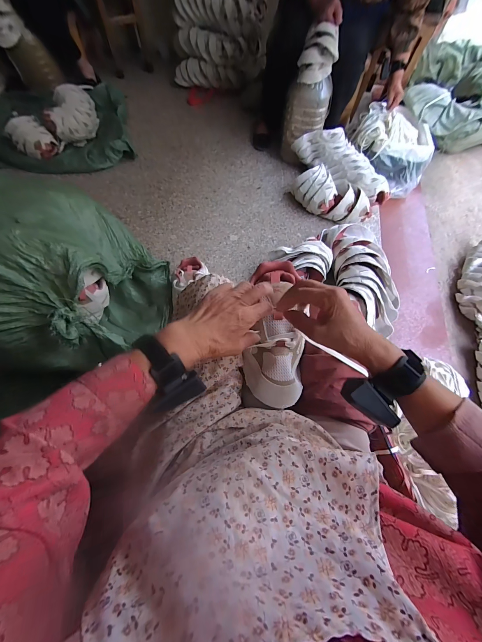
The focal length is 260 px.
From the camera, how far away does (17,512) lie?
18.7cm

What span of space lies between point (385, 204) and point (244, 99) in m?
1.14

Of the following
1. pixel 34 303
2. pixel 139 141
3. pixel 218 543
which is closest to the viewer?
pixel 218 543

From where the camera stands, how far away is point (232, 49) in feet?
4.93

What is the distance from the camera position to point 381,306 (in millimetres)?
884

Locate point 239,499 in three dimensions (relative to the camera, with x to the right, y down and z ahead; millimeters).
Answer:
(-2, 158, 228)

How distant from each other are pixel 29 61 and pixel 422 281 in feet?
7.49

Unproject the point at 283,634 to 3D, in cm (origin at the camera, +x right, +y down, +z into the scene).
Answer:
(2.2, 16.1, 13.3)

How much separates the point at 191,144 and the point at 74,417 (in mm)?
1591

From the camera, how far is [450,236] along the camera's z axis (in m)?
1.25

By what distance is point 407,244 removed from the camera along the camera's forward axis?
3.893 feet

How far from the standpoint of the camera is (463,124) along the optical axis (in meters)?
1.33

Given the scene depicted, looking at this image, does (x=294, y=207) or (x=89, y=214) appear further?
(x=294, y=207)

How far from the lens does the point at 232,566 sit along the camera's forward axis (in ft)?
0.61

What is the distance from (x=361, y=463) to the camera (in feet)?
0.81

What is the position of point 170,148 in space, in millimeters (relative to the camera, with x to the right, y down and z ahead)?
(-381, -924, 1387)

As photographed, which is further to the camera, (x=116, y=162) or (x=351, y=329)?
(x=116, y=162)

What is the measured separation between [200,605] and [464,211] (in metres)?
1.87

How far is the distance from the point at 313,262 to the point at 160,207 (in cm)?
75.5

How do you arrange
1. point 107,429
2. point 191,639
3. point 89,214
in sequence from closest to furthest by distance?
point 191,639 → point 107,429 → point 89,214

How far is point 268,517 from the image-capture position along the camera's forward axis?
0.22m

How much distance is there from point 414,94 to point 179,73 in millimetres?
1392

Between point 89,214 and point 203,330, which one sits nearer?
point 203,330
